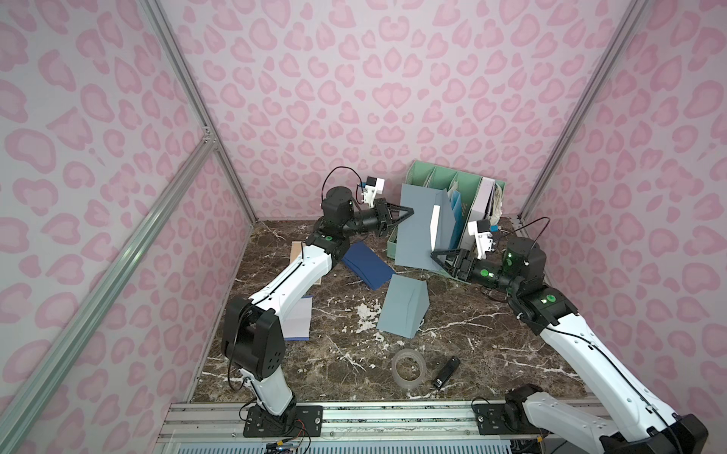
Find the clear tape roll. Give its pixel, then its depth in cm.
(411, 352), 82.7 cm
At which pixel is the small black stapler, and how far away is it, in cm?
(445, 374), 79.6 cm
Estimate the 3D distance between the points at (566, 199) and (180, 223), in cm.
127.6
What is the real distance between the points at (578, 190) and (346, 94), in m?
0.83
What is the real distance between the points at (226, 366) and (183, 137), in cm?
69.3
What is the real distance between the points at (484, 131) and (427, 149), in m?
0.20
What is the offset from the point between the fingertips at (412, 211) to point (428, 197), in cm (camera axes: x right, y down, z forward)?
4.5, -3.9, 1.8
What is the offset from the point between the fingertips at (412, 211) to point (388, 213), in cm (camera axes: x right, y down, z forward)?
-6.3, 0.8, -3.3
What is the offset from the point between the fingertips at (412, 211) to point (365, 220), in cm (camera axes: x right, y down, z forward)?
-11.9, 2.7, -4.8
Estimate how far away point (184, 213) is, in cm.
85.6
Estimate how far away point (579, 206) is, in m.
0.96
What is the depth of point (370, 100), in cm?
90.7
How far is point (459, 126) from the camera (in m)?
0.97
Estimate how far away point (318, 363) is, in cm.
85.0
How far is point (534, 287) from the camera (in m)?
0.55
